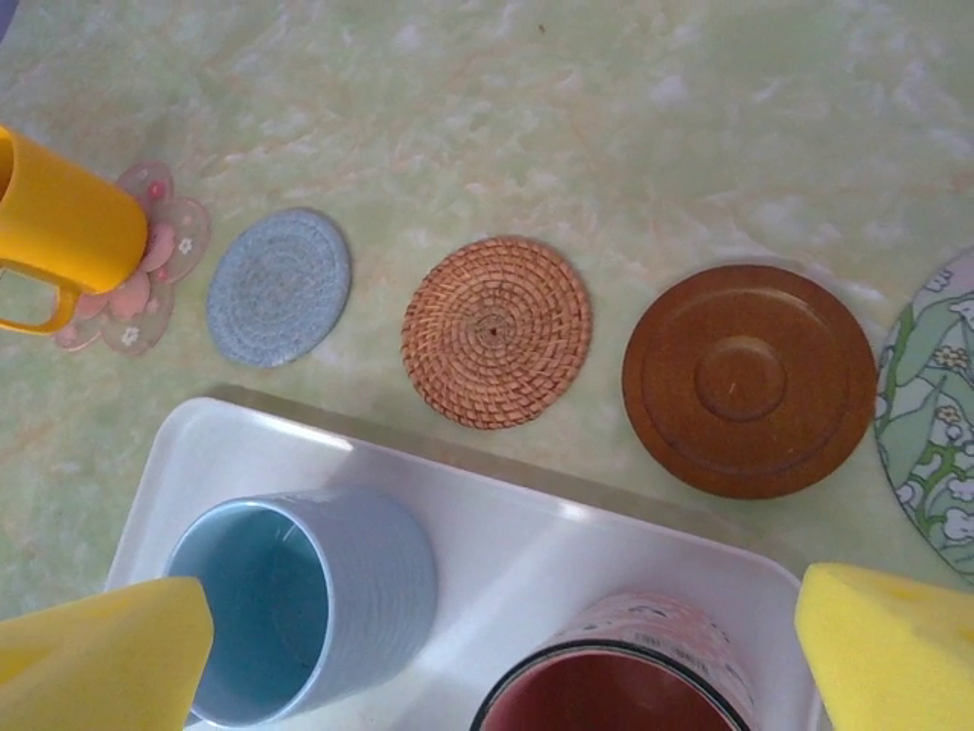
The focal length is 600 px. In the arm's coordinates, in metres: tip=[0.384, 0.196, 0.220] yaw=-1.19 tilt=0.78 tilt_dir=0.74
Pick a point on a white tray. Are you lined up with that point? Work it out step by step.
White tray: pixel (609, 541)
Going straight down, the gripper lands at: (644, 559)
Error right in the image ≈ -0.015 m
Error up in the image ≈ 0.009 m
Image right, in the arm's axes = (cos(yaw), sin(yaw)) = (cos(-1.19), sin(-1.19)) = (0.372, -0.928)
Image up, in the arm's axes = (-sin(yaw), cos(yaw)) = (0.928, 0.372)
Move = error right · image right + error up · image up = -0.015 · (0.372, -0.928) + 0.009 · (0.928, 0.372) = (0.003, 0.017) m
New position = tip + move = (0.384, 0.196) + (0.003, 0.017) = (0.387, 0.213) m
Length of the move = √(0.003² + 0.017²) = 0.017 m
Lined up (within 0.02 m)? 0.017 < 0.02, so yes
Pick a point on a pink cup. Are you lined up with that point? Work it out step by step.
Pink cup: pixel (639, 678)
Going straight down, the gripper lands at: (644, 559)
Error right in the image ≈ -0.006 m
Error up in the image ≈ -0.049 m
Image right, in the arm's axes = (cos(yaw), sin(yaw)) = (cos(-1.19), sin(-1.19)) = (0.372, -0.928)
Image up, in the arm's axes = (-sin(yaw), cos(yaw)) = (0.928, 0.372)
Move = error right · image right + error up · image up = -0.006 · (0.372, -0.928) + (-0.049) · (0.928, 0.372) = (-0.048, -0.013) m
New position = tip + move = (0.384, 0.196) + (-0.048, -0.013) = (0.336, 0.183) m
Length of the move = √((-0.048)² + (-0.013)²) = 0.050 m
Lined up (within 0.02 m)? 0.050 ≥ 0.02, so no
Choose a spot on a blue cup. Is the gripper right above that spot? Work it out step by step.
Blue cup: pixel (289, 602)
Going straight down, the gripper lands at: (644, 559)
Error right in the image ≈ -0.188 m
Error up in the image ≈ -0.020 m
Image right, in the arm's axes = (cos(yaw), sin(yaw)) = (cos(-1.19), sin(-1.19)) = (0.372, -0.928)
Image up, in the arm's axes = (-sin(yaw), cos(yaw)) = (0.928, 0.372)
Move = error right · image right + error up · image up = -0.188 · (0.372, -0.928) + (-0.020) · (0.928, 0.372) = (-0.088, 0.167) m
New position = tip + move = (0.384, 0.196) + (-0.088, 0.167) = (0.296, 0.363) m
Length of the move = √((-0.088)² + 0.167²) = 0.189 m
Lined up (within 0.02 m)? 0.189 ≥ 0.02, so no
